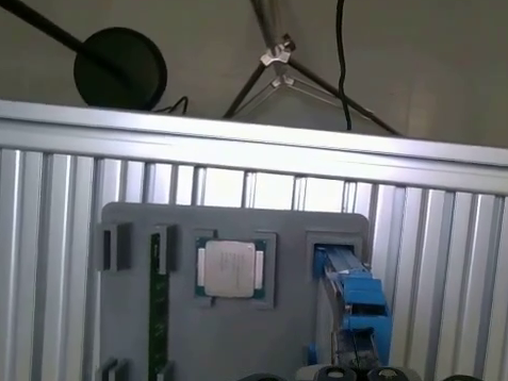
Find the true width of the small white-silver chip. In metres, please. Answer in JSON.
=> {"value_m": 0.038}
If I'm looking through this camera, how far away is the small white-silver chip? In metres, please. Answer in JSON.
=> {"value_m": 0.315}
